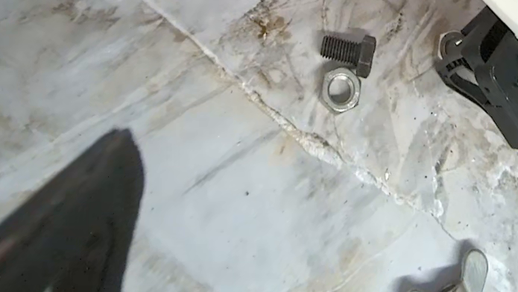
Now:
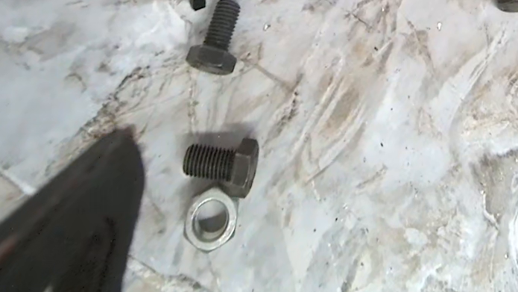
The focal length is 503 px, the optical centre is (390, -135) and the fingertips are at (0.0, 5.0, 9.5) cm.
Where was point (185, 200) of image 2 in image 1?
[319, 76]
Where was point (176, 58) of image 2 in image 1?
out of view
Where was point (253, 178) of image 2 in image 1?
[370, 68]
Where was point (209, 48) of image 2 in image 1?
out of view
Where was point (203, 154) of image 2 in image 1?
[335, 43]
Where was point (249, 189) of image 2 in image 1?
[368, 75]
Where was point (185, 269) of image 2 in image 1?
[318, 129]
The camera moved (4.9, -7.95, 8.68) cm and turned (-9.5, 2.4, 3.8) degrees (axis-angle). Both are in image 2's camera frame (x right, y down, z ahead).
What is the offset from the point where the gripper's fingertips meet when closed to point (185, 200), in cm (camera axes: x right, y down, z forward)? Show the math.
In image 1: (319, 76)
Lens distortion: small
Corrected for the turn = (319, 76) rotated by (9.5, -2.4, -3.8) degrees = (313, -11)
Disparity in y = -11 − 200 = -211 px
Pixels from centre = -11 − (-135) = 124 px
Depth = (focal length × move down − pixels from centre × move ahead) ÷ disparity = (503 × (-7.95) − 124 × 8.68) ÷ (-211) = (-3998.85 − 1076.32) ÷ (-211) = -5075.17 ÷ (-211) = 24.1 cm
Right of the camera ≈ -9.8 cm
Down from the camera ≈ 15.0 cm
From the fingertips = (right, down, depth) − fingertips = (-9.8, 15.0, 24.1) − (0.0, 5.0, 9.5) = (-9.8, 10.0, 14.6) cm
If I closed now, would that point be between the fingertips? no
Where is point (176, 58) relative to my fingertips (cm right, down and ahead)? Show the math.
In image 1: out of view, so can't triangulate
Depth ≈ 26.9 cm
Right of the camera ≈ -11.4 cm
Down from the camera ≈ 9.6 cm
From the fingertips = (right, down, depth) − fingertips = (-11.4, 9.6, 26.9) − (0.0, 5.0, 9.5) = (-11.4, 4.6, 17.4) cm
If I closed now, would that point be between the fingertips? no
